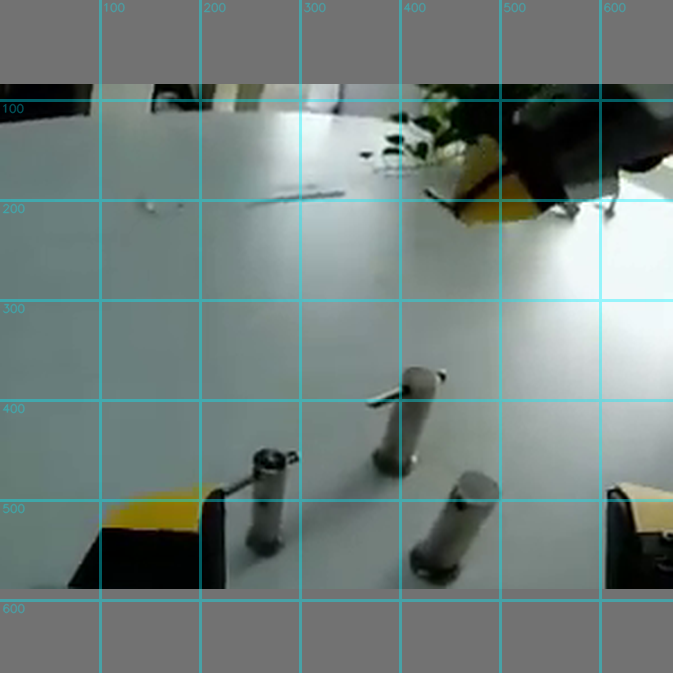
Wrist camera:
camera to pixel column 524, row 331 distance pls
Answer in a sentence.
The distance between the lens and pixel column 524, row 331 is 43.6 centimeters.
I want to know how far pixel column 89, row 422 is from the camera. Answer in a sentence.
Pixel column 89, row 422 is at a depth of 25.4 centimeters.
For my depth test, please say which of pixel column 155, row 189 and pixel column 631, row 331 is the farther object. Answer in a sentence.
Of pixel column 155, row 189 and pixel column 631, row 331, the more remote from the camera is pixel column 155, row 189.
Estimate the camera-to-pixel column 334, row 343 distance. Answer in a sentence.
In this image, the depth of pixel column 334, row 343 is roughly 36.8 centimeters.
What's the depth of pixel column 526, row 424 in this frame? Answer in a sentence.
The depth of pixel column 526, row 424 is 32.1 centimeters.
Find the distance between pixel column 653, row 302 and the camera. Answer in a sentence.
In this image, the depth of pixel column 653, row 302 is roughly 57.1 centimeters.
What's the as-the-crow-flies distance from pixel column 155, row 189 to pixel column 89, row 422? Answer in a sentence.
In the real scene, pixel column 155, row 189 and pixel column 89, row 422 are separated by 40.6 centimeters, point to point.
